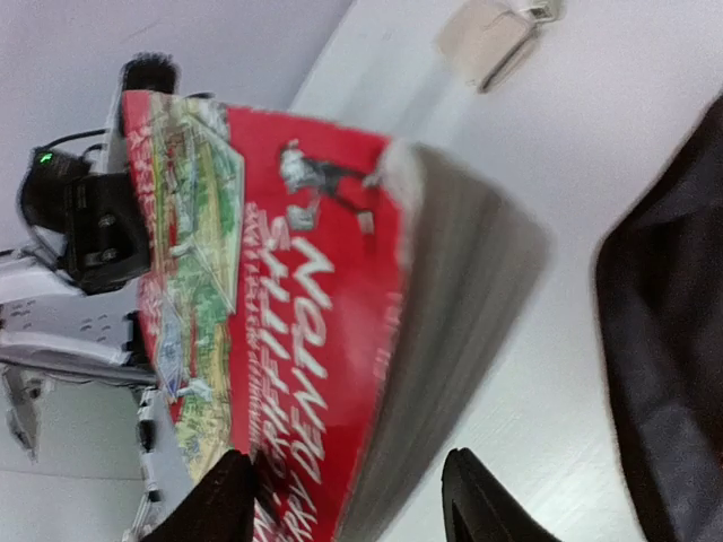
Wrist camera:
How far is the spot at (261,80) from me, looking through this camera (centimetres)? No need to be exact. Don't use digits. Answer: fifty-eight centimetres
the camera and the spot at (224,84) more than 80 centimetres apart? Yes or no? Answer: no
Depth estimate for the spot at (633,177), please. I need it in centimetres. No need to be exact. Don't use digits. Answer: twenty-two centimetres
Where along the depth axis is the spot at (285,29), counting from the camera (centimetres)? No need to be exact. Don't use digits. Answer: fifty-four centimetres
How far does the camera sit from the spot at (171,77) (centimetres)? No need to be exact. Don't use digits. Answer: twenty centimetres
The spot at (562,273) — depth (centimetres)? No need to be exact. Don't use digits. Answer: twenty-five centimetres
